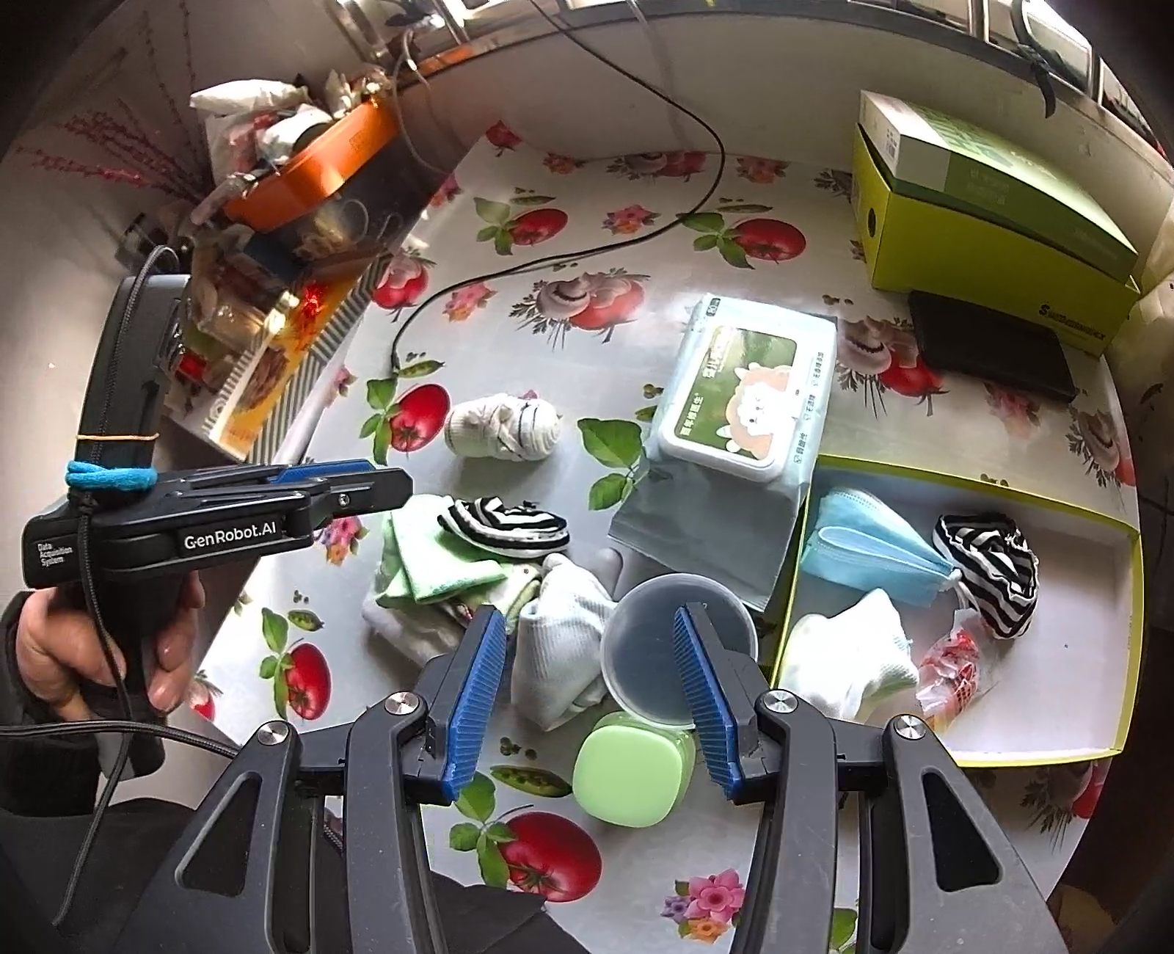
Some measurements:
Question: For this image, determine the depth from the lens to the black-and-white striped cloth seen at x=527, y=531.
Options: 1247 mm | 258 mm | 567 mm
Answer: 258 mm

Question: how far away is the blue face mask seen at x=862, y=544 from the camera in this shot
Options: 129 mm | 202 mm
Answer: 202 mm

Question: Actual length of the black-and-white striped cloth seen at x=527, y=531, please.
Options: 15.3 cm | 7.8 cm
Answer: 7.8 cm

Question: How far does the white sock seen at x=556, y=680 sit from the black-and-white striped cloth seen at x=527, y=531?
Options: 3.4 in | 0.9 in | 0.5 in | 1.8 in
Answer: 3.4 in

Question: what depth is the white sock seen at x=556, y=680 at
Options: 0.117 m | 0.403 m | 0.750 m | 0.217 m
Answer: 0.217 m

